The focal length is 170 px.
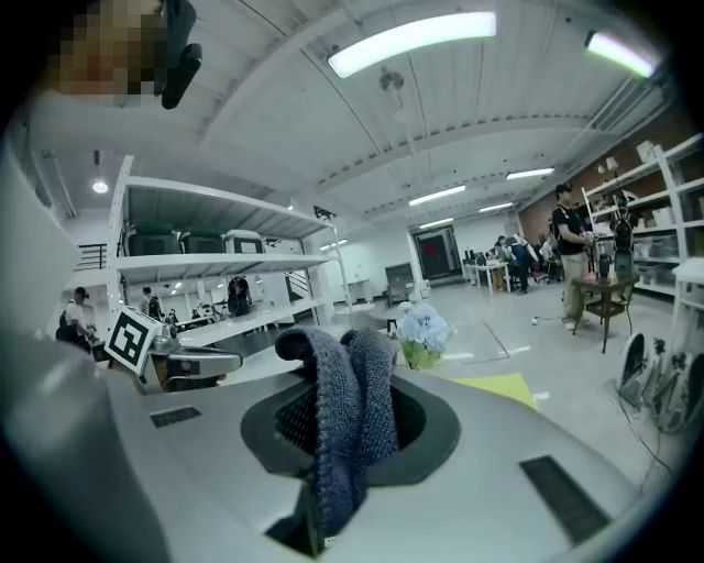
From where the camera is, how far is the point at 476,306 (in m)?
3.119

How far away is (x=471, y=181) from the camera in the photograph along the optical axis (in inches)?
124.57

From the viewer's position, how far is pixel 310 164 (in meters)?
2.124

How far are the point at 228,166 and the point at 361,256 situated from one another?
4.395 metres

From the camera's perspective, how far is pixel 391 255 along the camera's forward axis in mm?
5173

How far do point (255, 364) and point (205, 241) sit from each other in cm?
100.9

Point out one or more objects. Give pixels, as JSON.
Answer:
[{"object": "knitted cloth", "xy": [341, 414]}]

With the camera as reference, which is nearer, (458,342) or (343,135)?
(343,135)

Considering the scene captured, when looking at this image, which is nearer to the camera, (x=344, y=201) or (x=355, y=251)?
(x=344, y=201)

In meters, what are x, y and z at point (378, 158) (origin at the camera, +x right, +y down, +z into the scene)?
(0.386, -1.851, 2.159)

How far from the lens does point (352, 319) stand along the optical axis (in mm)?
1754

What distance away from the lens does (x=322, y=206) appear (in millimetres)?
2990

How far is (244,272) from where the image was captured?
140.5cm

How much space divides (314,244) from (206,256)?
1.657m

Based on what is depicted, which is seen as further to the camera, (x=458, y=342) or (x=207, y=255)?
(x=458, y=342)

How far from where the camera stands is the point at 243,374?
995mm

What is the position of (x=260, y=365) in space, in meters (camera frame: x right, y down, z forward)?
(-0.745, 0.672, 1.150)

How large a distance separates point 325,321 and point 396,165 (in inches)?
111.83
